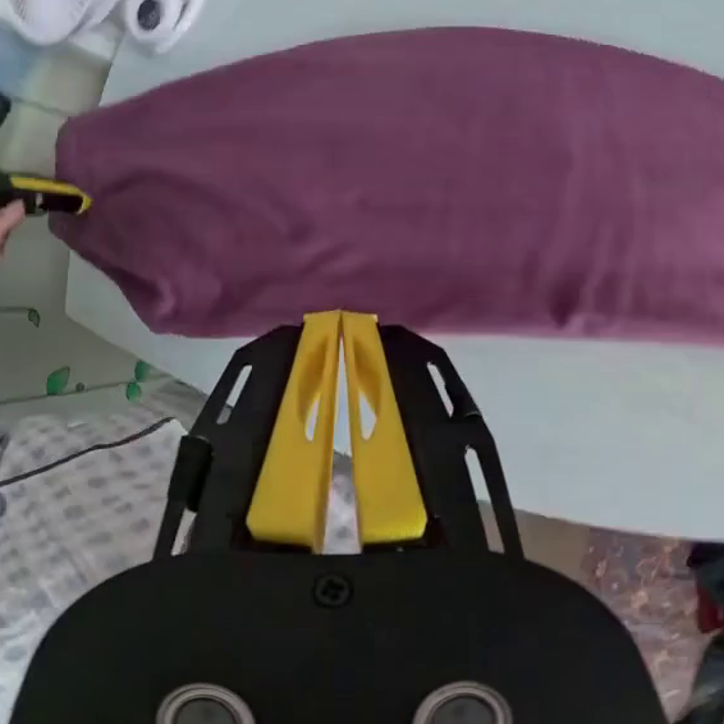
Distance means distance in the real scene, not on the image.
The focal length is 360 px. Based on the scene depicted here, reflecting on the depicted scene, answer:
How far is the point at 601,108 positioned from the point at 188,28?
0.50m

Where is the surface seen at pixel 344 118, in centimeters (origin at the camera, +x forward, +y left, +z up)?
(22.3, 1.1, 17.8)

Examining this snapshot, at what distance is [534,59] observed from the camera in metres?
0.17

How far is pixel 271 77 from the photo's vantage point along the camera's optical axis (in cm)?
23.3

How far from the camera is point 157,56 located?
0.33 m

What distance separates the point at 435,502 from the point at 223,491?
1.66 inches

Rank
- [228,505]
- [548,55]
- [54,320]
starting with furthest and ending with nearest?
1. [54,320]
2. [548,55]
3. [228,505]

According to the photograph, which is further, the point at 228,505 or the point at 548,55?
the point at 548,55

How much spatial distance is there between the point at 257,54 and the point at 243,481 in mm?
395

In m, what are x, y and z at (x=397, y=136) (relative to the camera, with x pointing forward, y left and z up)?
(0.216, -0.027, 0.156)

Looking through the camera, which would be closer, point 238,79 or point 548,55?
point 548,55

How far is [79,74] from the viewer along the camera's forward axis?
363 mm

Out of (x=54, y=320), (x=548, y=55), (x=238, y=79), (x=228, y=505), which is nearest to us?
(x=228, y=505)

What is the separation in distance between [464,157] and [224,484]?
0.768 ft

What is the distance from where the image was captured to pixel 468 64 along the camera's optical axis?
188mm

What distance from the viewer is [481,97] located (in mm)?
193

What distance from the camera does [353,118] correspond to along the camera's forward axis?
0.22 metres

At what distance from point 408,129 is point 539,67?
0.11 m

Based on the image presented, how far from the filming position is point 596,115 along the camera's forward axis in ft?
0.57

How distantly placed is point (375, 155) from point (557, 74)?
146 mm

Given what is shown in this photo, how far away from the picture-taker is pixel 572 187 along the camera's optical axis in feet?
0.62

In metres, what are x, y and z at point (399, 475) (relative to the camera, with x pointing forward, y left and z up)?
(0.073, -0.008, -0.024)
